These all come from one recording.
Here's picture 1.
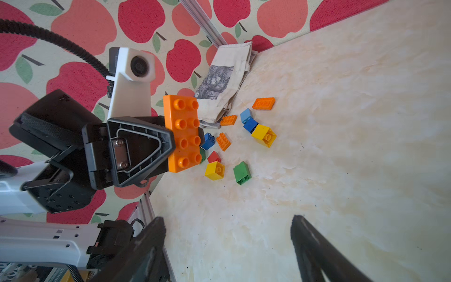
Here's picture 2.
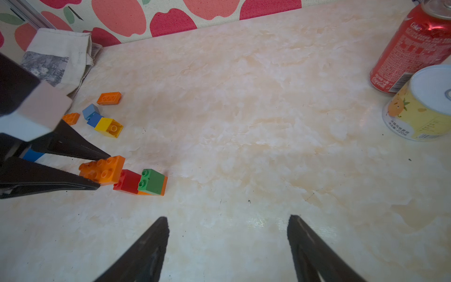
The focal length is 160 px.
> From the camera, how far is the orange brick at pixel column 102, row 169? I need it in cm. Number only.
18.2
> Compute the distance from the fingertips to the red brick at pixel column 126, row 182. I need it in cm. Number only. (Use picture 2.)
22.0
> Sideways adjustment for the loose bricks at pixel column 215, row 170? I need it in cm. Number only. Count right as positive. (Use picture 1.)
-3.1
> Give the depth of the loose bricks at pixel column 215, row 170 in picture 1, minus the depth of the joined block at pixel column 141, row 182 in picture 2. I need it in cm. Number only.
14.9
